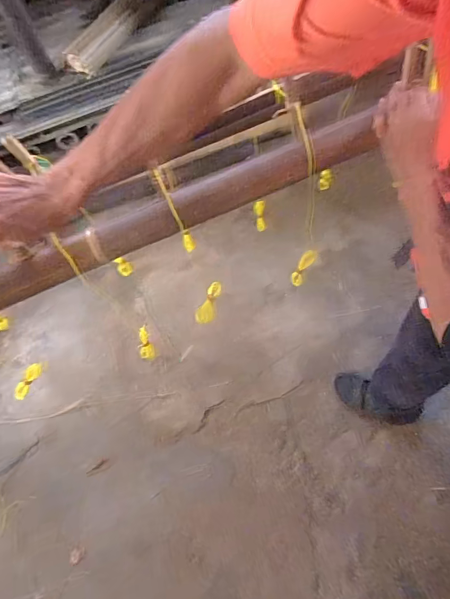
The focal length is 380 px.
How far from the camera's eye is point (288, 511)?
3.649ft

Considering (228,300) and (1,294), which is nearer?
(1,294)

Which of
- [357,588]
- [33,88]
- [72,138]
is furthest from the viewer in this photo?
[72,138]

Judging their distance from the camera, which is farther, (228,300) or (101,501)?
(228,300)

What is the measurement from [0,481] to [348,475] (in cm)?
105.4

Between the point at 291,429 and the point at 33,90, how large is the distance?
4.453 ft

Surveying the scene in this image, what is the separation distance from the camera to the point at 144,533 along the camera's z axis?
1.12 metres

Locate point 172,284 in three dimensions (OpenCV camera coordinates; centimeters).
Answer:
(-19.3, -5.5, 140.8)

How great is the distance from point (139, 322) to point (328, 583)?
0.95m

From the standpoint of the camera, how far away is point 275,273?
137.5 centimetres

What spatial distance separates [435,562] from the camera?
3.335 feet

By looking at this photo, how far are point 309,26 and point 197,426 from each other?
3.668 ft

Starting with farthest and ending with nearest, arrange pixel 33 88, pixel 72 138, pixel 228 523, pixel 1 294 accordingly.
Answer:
pixel 72 138 → pixel 33 88 → pixel 228 523 → pixel 1 294

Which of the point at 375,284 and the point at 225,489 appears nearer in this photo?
the point at 225,489

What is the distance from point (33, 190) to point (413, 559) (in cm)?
124.0

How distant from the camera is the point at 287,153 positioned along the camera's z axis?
49.0 cm

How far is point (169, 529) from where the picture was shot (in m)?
1.13

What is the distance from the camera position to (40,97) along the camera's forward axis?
1283 mm

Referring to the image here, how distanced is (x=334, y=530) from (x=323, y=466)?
0.17 meters

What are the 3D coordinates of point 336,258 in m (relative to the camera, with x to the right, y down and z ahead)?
(0.396, -0.144, 1.363)

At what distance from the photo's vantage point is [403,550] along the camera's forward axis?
1.04 metres

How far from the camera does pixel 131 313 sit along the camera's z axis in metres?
1.41

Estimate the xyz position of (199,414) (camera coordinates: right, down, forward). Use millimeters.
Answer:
(-79, 362, 1211)
